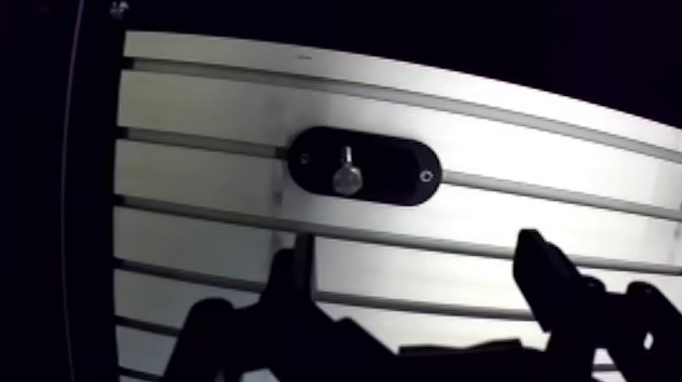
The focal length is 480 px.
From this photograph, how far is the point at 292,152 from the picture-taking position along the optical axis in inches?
12.37

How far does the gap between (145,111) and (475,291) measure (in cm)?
27.6

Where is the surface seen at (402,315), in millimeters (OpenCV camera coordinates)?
(46, 93, 350)

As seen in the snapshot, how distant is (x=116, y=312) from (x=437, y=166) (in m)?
0.269

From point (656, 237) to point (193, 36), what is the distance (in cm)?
40.4

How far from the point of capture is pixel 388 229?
336mm

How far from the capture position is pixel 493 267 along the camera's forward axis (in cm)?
34.6

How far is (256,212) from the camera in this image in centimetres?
33.0

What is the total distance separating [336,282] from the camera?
34.2 centimetres

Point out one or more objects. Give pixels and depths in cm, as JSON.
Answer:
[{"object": "black oval plate", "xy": [397, 161], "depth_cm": 31.7}]

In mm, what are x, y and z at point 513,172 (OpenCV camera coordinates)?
(125, -13, 332)

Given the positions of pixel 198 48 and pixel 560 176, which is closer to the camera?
pixel 198 48

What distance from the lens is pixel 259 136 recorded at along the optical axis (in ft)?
1.052

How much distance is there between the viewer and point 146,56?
306mm

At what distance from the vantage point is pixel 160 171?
0.322 meters

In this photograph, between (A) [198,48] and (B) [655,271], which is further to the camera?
(B) [655,271]

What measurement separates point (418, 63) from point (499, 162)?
0.092m
